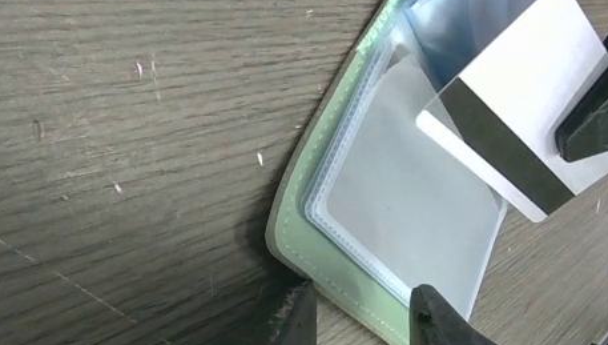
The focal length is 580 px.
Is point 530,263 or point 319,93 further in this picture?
point 530,263

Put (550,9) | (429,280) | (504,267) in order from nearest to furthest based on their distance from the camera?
(550,9) < (429,280) < (504,267)

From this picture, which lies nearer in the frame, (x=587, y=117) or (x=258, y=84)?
(x=258, y=84)

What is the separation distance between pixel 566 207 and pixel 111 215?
0.23 m

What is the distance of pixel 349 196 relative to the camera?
14.9 cm

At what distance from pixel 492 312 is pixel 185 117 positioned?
168 millimetres

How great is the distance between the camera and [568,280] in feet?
0.96

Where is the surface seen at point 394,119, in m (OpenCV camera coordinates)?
(0.025, -0.015, 0.159)

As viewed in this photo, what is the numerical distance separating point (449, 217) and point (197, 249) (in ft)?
0.28

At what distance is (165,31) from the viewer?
116 millimetres

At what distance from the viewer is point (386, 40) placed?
0.16m

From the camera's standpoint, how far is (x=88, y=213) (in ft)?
0.36

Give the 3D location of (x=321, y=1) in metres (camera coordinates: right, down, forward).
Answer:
(0.005, -0.041, 0.143)

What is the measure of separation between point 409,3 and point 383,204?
0.06 metres

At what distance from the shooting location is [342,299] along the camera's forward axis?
151 millimetres

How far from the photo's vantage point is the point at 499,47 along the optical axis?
15.9cm

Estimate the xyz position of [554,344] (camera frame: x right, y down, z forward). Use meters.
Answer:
(0.136, 0.093, 0.292)

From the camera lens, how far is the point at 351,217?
0.15m

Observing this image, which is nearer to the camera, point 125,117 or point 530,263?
point 125,117

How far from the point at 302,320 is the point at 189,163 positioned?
0.04 m

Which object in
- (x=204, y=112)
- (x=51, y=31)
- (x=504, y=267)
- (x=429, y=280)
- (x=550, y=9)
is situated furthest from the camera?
(x=504, y=267)

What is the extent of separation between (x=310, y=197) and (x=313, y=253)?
14mm

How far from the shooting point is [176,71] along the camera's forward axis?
4.65 inches
